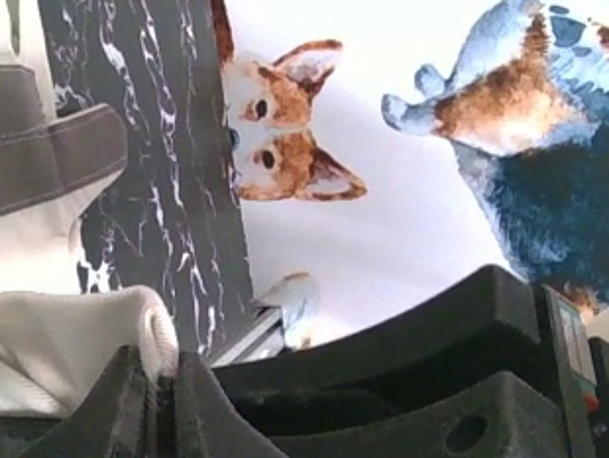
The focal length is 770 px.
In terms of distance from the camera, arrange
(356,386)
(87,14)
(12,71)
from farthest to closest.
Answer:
(87,14) → (12,71) → (356,386)

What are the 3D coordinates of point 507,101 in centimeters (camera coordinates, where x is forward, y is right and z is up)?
(67.9, 16.4, 10.4)

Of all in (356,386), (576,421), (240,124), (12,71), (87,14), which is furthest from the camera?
(240,124)

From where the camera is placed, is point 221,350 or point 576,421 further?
point 221,350

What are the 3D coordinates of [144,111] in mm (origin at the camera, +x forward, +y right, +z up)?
(536, -112, 83)

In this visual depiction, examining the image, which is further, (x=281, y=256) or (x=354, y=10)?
(x=281, y=256)

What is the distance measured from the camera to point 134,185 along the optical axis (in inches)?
20.27

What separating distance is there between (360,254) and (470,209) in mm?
106

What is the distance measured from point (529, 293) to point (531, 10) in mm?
549

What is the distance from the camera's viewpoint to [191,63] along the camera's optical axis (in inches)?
24.24

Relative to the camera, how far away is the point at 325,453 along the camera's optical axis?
144mm

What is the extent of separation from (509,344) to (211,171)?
50.6 cm

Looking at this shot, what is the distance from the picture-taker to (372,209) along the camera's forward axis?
0.730 metres

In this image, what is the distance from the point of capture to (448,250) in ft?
2.352

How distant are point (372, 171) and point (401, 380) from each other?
575 mm

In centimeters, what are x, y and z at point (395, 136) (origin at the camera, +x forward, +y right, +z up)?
(71.2, 7.8, 8.1)

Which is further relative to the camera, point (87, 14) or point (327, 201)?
point (327, 201)

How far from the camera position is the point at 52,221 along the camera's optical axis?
0.405 m

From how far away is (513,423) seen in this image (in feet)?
0.410

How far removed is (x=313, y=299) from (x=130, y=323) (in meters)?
0.631

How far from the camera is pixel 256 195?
76.1 centimetres

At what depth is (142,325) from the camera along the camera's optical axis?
13.5 cm

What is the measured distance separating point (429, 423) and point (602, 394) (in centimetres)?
3.7
